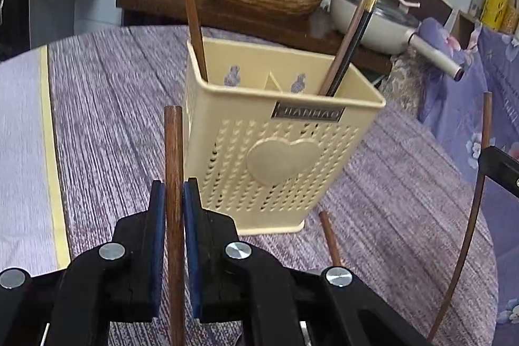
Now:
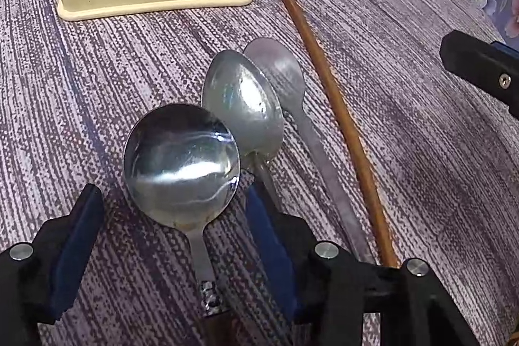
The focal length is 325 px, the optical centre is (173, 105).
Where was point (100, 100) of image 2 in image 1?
hidden
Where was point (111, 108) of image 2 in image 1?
hidden
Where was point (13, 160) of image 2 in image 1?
[155, 341]
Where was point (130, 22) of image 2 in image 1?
hidden
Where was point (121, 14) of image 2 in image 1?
hidden
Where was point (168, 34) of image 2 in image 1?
hidden
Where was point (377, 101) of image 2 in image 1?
hidden
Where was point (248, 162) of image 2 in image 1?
out of view
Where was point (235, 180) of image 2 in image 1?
out of view
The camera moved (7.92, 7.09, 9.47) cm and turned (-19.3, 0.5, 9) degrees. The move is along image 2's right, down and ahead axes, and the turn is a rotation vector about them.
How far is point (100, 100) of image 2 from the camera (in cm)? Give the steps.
Match in image 1: hidden, so can't triangulate
Depth: about 15.6 cm
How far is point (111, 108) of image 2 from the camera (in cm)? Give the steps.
Match in image 1: hidden, so can't triangulate
Depth: about 15.3 cm
